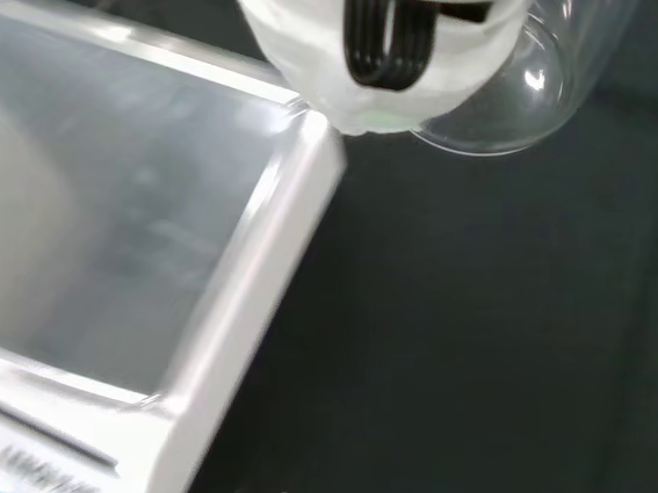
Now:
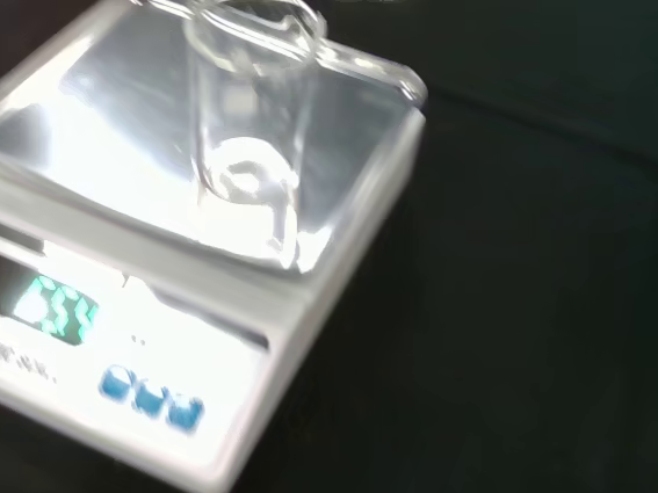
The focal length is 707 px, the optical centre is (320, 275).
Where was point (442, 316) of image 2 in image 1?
[386, 361]
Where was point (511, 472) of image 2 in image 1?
out of view
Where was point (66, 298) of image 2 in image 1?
out of view
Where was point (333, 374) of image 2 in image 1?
[255, 447]
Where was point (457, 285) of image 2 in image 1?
[408, 318]
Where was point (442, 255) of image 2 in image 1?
[394, 277]
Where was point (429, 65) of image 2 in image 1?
out of view
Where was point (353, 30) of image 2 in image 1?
out of view
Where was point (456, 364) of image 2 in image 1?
[396, 426]
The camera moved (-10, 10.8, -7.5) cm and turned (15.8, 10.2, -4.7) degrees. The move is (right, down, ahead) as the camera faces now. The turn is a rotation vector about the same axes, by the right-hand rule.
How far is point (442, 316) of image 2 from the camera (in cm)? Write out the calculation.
In image 1: (386, 361)
Lens distortion: small
Without the rotation = (386, 361) rotated by (-15.8, -10.2, 4.7) degrees = (243, 572)
Parallax in y = 572 - 316 = 256 px
Pixels from centre = 572 - 275 = 297 px
Depth = (focal length × move down - pixels from centre × move ahead) / parallax = (707 × 10.8 - 297 × (-7.5)) / 256 = (7635.6 - (-2227.5)) / 256 = 9863.1 / 256 = 38.5 cm
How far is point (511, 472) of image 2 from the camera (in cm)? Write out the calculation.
In image 1: out of view, so can't triangulate
Depth ≈ 33.4 cm
